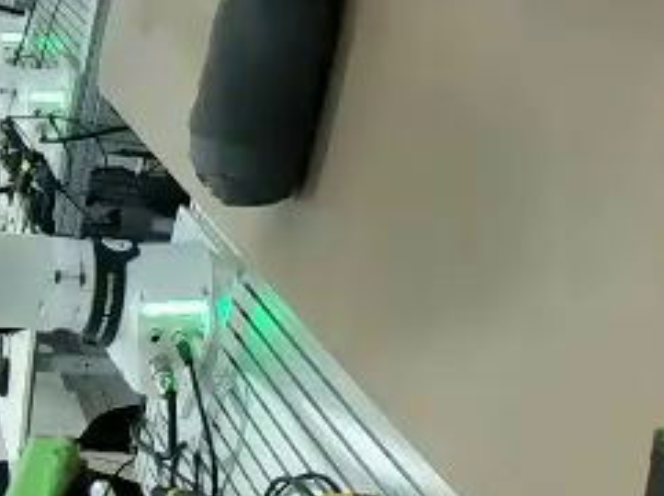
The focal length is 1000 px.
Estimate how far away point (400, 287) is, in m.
0.55
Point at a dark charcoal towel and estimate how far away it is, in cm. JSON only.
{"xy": [265, 39], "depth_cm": 61.9}
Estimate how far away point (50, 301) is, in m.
1.08
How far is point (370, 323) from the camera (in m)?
0.57
